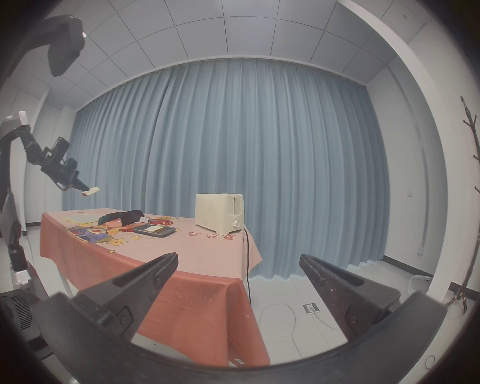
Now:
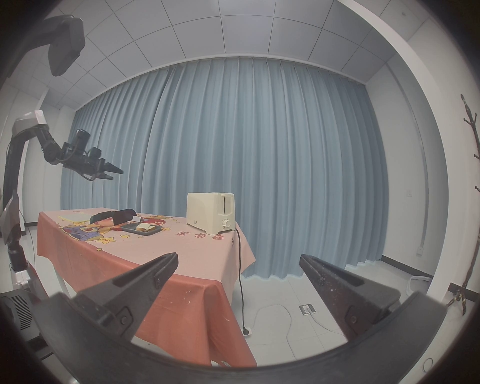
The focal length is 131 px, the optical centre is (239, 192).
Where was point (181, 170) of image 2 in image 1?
[186, 171]
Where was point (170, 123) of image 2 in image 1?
[174, 124]
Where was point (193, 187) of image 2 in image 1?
[198, 188]
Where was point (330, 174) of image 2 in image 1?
[333, 174]
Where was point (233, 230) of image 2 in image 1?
[242, 230]
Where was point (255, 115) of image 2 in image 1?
[259, 117]
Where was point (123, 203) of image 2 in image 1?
[126, 204]
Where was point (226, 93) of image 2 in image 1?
[229, 94]
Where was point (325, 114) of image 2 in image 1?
[327, 115]
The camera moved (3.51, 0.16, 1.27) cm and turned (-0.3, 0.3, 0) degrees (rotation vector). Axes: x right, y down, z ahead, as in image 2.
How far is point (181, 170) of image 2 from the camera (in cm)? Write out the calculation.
Same point in image 1: (186, 171)
Lens distortion: small
Corrected for the turn = (186, 171) rotated by (0.3, -0.3, 0) degrees = (185, 170)
Disparity in x = 185 - 181 = 4 px, too small to triangulate
Depth: about 129.6 cm
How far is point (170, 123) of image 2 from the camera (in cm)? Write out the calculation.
Same point in image 1: (174, 124)
Lens distortion: too large to triangulate
Depth: about 131.1 cm
